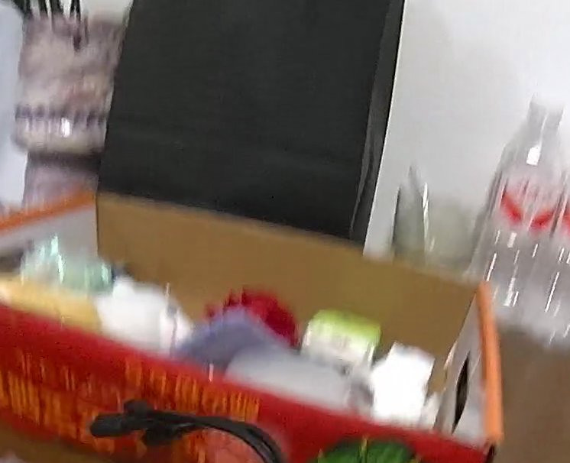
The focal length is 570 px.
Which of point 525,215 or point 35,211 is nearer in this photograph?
point 35,211

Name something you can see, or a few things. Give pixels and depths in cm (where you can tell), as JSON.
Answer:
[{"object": "black cable", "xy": [266, 448]}, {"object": "red cardboard box", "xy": [68, 374], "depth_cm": 23.6}]

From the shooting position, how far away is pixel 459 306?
0.407 m

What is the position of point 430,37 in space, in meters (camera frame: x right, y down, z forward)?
(0.146, -0.204, 0.549)

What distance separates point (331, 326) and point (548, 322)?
0.275 meters

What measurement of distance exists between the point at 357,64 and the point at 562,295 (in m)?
0.288

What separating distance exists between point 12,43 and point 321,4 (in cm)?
48.8

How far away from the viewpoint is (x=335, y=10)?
0.464m

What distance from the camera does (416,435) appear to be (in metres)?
0.192

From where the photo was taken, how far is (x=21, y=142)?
574 millimetres

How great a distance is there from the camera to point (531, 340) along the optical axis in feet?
1.705

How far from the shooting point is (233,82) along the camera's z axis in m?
0.506

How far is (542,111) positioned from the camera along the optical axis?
49.2 cm

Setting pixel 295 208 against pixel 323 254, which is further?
pixel 295 208

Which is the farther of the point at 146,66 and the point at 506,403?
the point at 146,66

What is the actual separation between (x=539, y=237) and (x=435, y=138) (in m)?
0.148

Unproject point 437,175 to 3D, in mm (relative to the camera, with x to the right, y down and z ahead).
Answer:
(155, -62, 572)

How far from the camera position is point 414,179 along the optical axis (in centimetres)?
57.7
